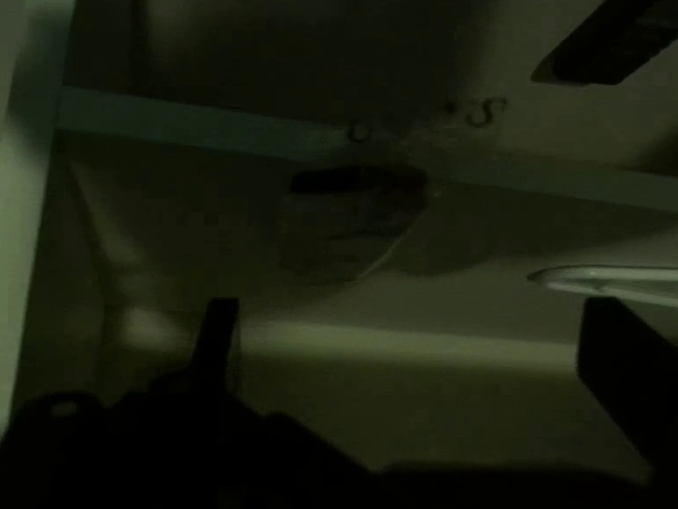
- What is the true 3D distance from the bottom shelf at (605, 115) to the long black bar at (674, 1) in meters?
- 0.205 m
- What is the true 3D distance from the spot at pixel (504, 51) to the spot at pixel (36, 150) in meters?
- 0.389 m
- What is the true 3D distance from the spot at pixel (36, 290) to the spot at pixel (201, 32) in meters?
- 0.330 m
